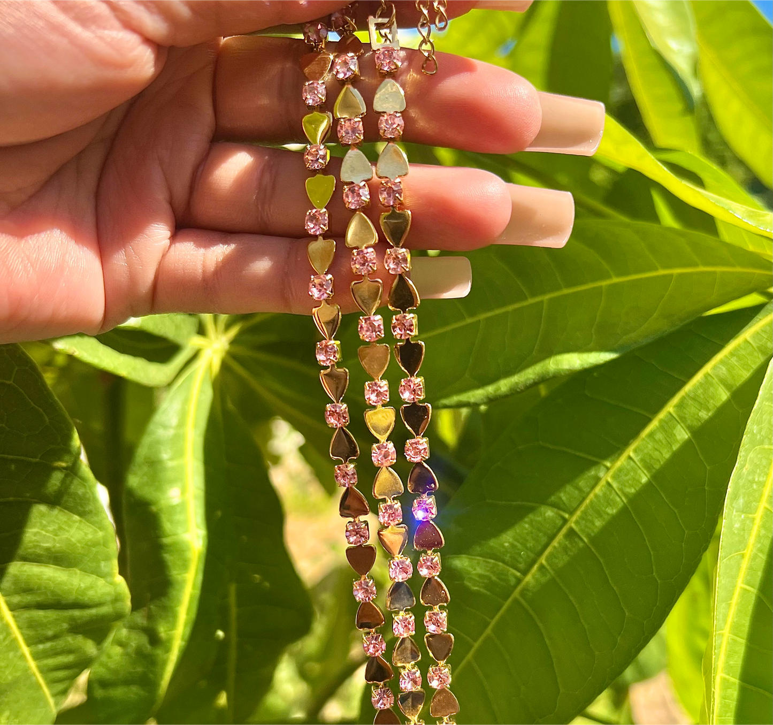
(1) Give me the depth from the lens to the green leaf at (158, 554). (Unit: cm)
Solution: 26.9
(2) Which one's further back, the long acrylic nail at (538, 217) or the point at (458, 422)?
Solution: point at (458, 422)
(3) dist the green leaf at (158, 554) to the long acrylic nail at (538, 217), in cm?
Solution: 12.6
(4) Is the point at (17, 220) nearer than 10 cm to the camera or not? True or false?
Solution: false
